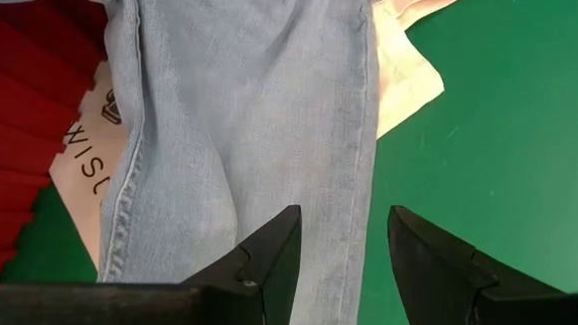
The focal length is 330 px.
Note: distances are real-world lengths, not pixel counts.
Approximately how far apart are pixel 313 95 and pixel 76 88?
21.8 cm

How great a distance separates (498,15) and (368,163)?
198 millimetres

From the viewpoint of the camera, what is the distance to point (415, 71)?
0.29 metres

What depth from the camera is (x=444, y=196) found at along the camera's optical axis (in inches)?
10.75

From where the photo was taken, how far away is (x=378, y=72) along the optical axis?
296mm

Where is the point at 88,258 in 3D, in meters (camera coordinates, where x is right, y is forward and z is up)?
(-0.174, 0.289, -0.083)

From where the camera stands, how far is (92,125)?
312 millimetres

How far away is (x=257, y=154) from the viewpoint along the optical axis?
28.7 centimetres

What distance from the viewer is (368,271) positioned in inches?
10.48

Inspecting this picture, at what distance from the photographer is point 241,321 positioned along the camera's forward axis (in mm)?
48

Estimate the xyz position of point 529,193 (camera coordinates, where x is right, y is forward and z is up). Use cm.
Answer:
(20.6, 26.8, -2.7)

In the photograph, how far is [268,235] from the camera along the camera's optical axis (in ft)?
0.26

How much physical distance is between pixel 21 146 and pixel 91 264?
11.2cm

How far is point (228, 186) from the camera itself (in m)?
0.26

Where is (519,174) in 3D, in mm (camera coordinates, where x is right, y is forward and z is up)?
(200, 272, -10)

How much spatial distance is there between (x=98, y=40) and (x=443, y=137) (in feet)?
1.08

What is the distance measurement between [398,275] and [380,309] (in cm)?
19.4

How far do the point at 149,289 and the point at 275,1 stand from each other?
327 millimetres
